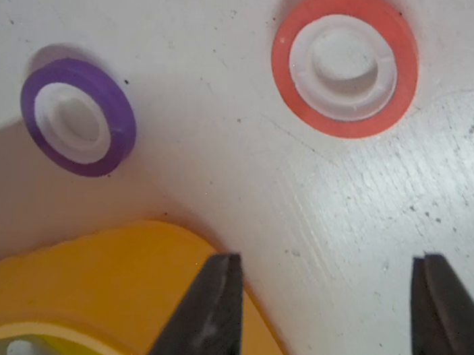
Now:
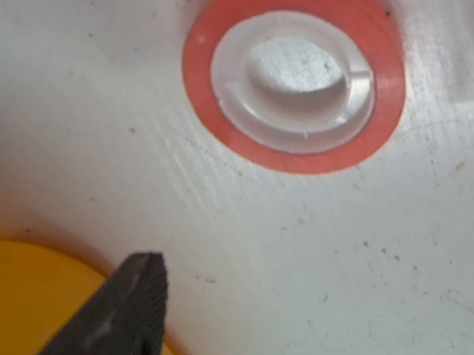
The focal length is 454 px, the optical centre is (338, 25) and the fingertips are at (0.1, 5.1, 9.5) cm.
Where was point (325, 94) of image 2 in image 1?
[365, 77]
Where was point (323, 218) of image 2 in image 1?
[376, 184]
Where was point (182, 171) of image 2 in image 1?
[272, 152]
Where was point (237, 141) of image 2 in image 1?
[309, 115]
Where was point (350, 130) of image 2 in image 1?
[384, 99]
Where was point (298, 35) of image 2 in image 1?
[343, 32]
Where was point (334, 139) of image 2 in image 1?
[374, 107]
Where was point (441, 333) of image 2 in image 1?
out of view
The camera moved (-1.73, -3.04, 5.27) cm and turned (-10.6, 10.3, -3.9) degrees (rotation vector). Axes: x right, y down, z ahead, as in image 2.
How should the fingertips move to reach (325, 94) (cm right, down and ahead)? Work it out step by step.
Match in image 1: (365, 77)
Lens distortion: small
Corrected for the turn = (365, 77) rotated by (10.6, -10.3, 3.9) degrees = (282, -8)
Parallax in y = -8 - 94 = -102 px
Pixels from centre = -8 - 25 = -33 px
Depth = (focal length × move down - pixels from centre × move ahead) / parallax = (454 × (-3.04) - (-33) × 5.27) / (-102) = (-1380.16 - (-173.91)) / (-102) = -1206.25 / (-102) = 11.8 cm
Right of the camera = (x - centre x) × depth / focal length = (325 - 338) × 11.8 / 454 = -0.3 cm
Down from the camera = (y - centre y) × depth / focal length = (94 - 25) × 11.8 / 454 = 1.8 cm
Offset = (right, down, depth) - fingertips = (-0.3, 1.8, 11.8) - (0.1, 5.1, 9.5) = (-0.4, -3.3, 2.3) cm
If I closed now, would that point be between the fingertips? no
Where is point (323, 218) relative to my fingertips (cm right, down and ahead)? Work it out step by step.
Match in image 1: (376, 184)
Lens distortion: small
Corrected for the turn = (376, 184) rotated by (10.6, -10.3, 3.9) degrees = (286, 94)
Parallax in y = 94 - 218 = -124 px
Pixels from centre = 94 - 25 = 69 px
Depth = (focal length × move down - pixels from centre × move ahead) / parallax = (454 × (-3.04) - 69 × 5.27) / (-124) = (-1380.16 - 363.63) / (-124) = -1743.79 / (-124) = 14.1 cm
Right of the camera ≈ -0.5 cm
Down from the camera ≈ 5.6 cm
Offset = (right, down, depth) - fingertips = (-0.5, 5.6, 14.1) - (0.1, 5.1, 9.5) = (-0.6, 0.5, 4.6) cm
If I closed now, would that point be between the fingertips? no
